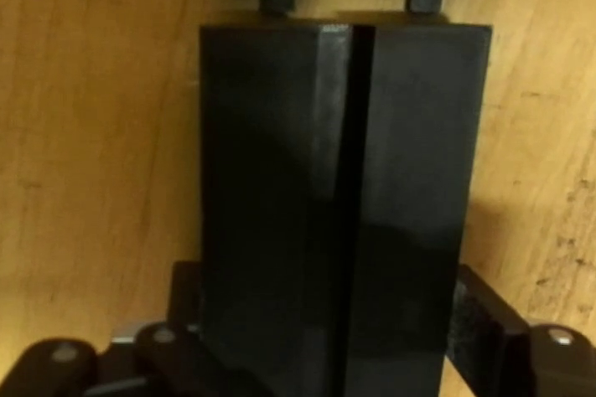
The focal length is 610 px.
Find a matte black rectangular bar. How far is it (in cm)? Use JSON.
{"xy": [431, 55], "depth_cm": 12.8}
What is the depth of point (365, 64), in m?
0.13
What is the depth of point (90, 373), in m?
0.11
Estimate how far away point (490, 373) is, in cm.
13.3
